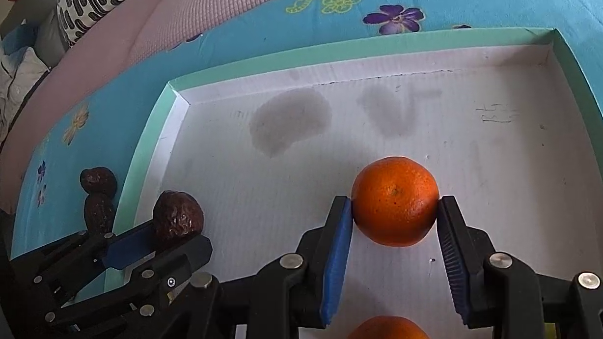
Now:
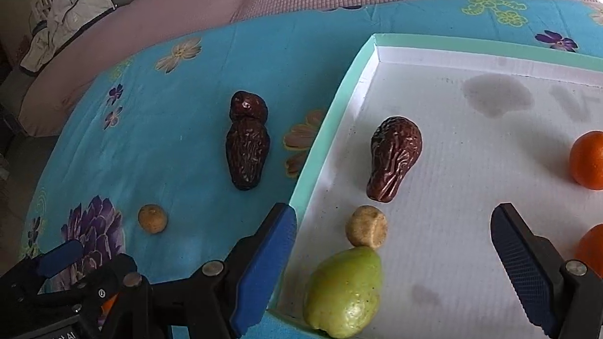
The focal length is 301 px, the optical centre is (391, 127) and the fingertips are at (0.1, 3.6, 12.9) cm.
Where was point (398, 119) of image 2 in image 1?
[166, 196]
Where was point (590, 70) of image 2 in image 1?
[423, 52]
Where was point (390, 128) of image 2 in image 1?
[157, 210]
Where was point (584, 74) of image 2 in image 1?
[411, 61]
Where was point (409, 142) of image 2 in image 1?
[175, 222]
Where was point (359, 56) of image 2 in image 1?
[153, 113]
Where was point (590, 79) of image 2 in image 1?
[427, 63]
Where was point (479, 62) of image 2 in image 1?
[272, 82]
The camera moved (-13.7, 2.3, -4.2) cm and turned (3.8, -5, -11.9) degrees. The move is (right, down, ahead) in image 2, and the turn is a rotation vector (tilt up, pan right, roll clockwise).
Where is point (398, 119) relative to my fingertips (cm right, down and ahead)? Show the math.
In image 1: (166, 196)
Lens distortion: too large to triangulate
Depth by eye ≈ 19.2 cm
Right of the camera = (x − centre x) × depth ÷ focal length = (398 − 391) × 19.2 ÷ 301 = 0.4 cm
Down from the camera = (y − centre y) × depth ÷ focal length = (119 − 127) × 19.2 ÷ 301 = -0.5 cm
Offset = (right, down, depth) − fingertips = (0.4, -0.5, 19.2) − (0.1, 3.6, 12.9) = (0.3, -4.1, 6.3) cm
Between the fingers? no
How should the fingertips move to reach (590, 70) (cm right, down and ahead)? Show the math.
In image 1: (423, 52)
Lens distortion: too large to triangulate
Depth by eye ≈ 22.2 cm
Right of the camera ≈ 17.8 cm
Down from the camera ≈ -5.0 cm
Offset = (right, down, depth) − fingertips = (17.8, -5.0, 22.2) − (0.1, 3.6, 12.9) = (17.7, -8.6, 9.3) cm
Between the fingers? no
